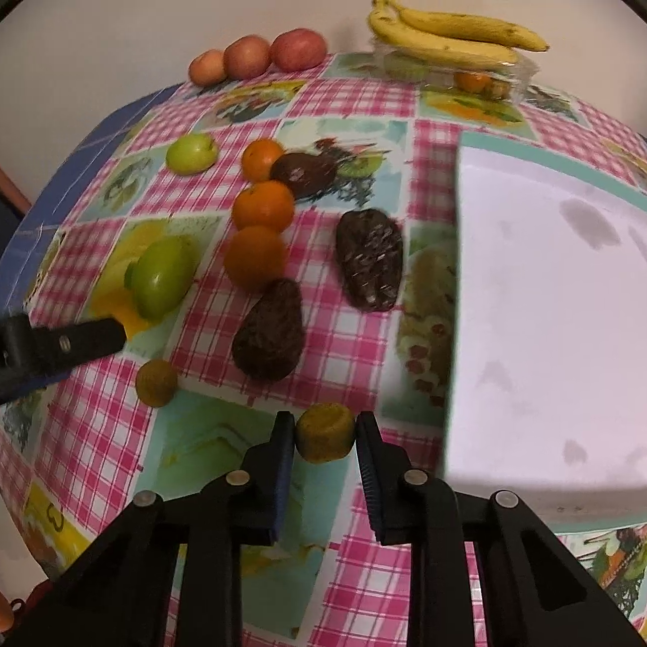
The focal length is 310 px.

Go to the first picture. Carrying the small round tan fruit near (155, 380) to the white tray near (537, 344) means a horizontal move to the right in the frame.
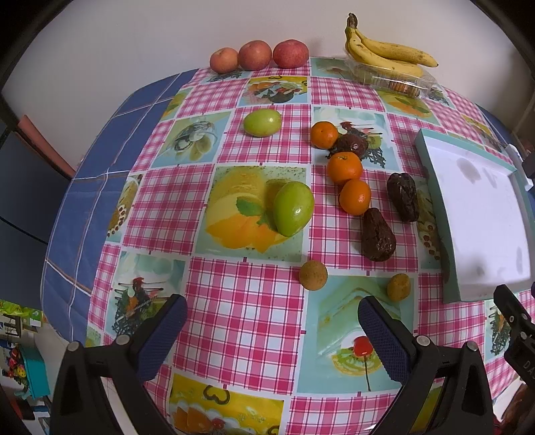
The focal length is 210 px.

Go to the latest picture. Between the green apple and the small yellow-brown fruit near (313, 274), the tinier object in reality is the small yellow-brown fruit.
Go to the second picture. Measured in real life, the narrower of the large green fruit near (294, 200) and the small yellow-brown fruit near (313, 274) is the small yellow-brown fruit.
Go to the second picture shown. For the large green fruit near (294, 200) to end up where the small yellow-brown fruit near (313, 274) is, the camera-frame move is 1 cm to the right, 6 cm down and 1 cm back.
